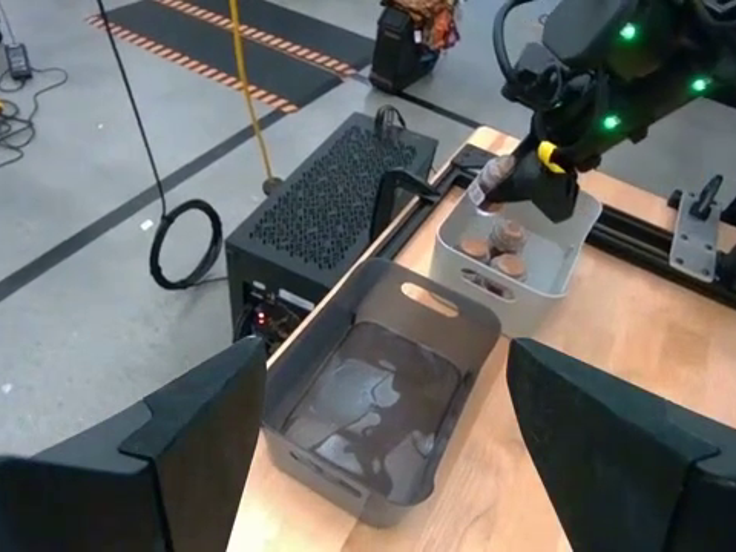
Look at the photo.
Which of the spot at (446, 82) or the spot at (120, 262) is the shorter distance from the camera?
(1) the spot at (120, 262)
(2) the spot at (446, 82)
1

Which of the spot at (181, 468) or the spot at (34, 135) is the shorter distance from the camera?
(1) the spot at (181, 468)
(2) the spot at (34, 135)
1

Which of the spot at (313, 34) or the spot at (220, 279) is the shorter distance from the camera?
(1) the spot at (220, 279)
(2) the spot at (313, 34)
1

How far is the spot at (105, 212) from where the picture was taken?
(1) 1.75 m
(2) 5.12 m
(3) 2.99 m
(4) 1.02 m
1

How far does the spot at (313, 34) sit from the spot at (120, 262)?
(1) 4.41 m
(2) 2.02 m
2

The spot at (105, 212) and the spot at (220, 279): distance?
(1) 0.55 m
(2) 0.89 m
1

